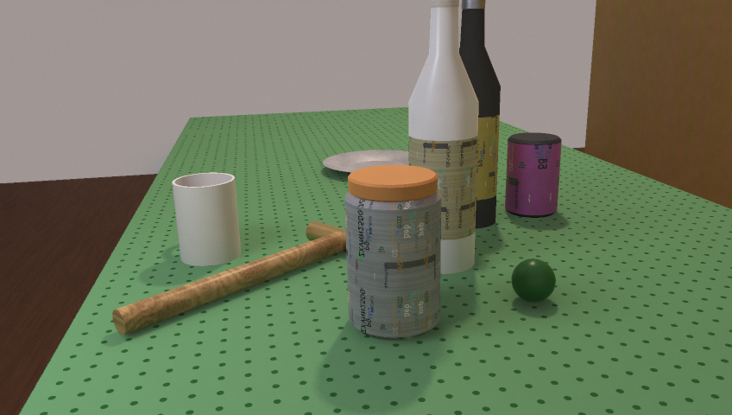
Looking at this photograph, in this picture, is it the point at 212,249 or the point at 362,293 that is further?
the point at 212,249

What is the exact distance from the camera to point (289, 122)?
1.798 metres

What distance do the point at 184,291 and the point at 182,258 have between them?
5.82 inches

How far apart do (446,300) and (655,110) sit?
4340 mm

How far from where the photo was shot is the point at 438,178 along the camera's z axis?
2.209 ft

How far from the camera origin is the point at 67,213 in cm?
417.5

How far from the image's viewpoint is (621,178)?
3.592ft

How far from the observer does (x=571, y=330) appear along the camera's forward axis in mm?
570

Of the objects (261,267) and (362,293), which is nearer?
(362,293)

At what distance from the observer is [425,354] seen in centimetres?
53.5

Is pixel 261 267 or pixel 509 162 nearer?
pixel 261 267

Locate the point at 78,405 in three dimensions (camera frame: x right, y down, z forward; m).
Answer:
(-0.217, 0.149, 0.474)

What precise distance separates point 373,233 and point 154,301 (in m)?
0.225

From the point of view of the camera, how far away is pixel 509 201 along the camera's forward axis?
90.6cm

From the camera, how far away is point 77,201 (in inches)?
176.45

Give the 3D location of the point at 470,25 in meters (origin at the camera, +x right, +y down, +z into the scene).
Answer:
(0.133, -0.231, 0.800)

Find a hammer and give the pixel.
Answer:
(230, 279)

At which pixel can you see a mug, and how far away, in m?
[206,219], 0.727 m

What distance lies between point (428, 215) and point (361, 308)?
0.339ft
